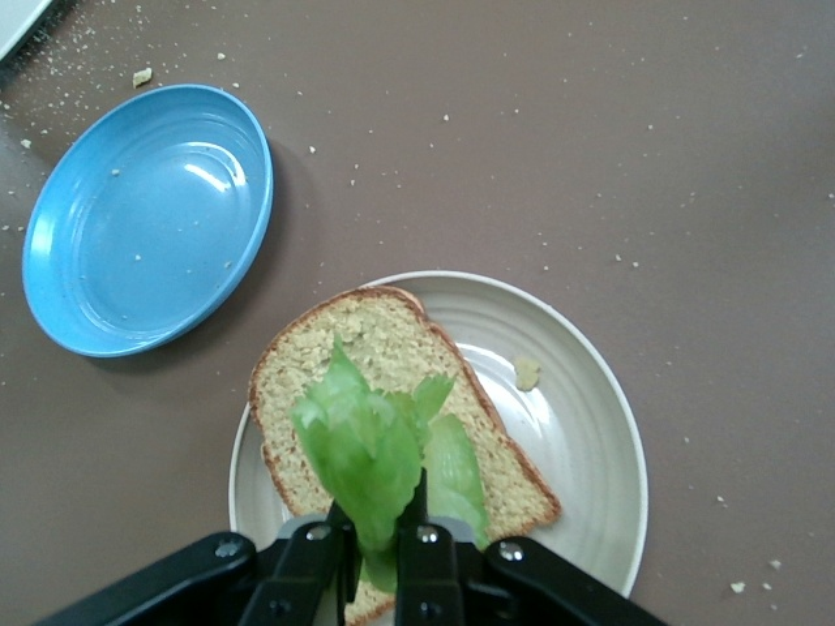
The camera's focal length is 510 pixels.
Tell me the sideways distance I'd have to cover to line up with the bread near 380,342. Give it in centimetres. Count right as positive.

-0.8

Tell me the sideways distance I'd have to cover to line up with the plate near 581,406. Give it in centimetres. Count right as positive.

+8.7

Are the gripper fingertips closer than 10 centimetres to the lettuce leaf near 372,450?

yes

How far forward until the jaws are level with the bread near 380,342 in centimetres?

9.0

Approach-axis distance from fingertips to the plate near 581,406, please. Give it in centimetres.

7.3

